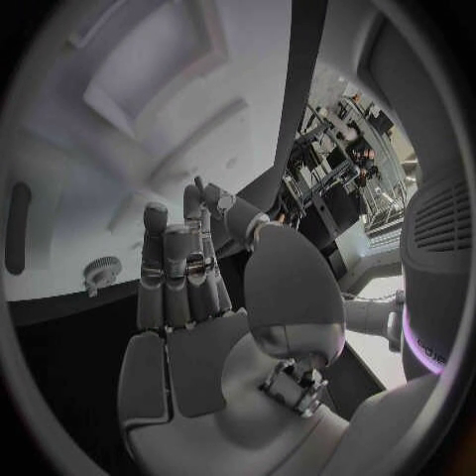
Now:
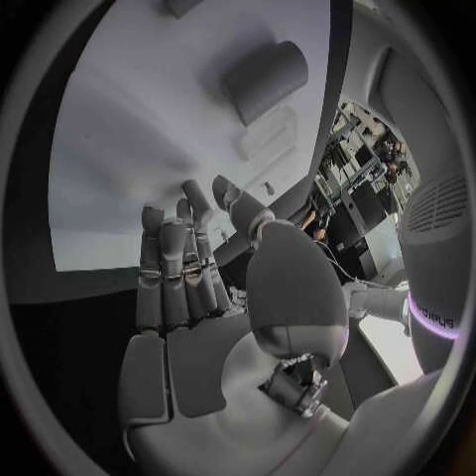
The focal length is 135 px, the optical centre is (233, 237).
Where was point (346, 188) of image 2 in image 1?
[318, 190]
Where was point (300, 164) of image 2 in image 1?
[260, 145]
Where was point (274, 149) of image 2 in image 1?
[190, 99]
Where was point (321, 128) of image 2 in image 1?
[292, 84]
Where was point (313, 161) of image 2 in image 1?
[281, 146]
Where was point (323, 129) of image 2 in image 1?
[295, 89]
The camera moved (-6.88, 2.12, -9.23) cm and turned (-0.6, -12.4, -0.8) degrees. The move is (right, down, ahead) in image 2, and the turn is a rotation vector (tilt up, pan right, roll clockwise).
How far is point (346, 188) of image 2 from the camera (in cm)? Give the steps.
Same point in image 1: (318, 190)
Lens distortion: too large to triangulate
Estimated depth ~ 90.5 cm
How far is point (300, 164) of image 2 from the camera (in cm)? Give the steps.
Same point in image 1: (260, 145)
Lens distortion: too large to triangulate
Estimated depth ~ 24.7 cm
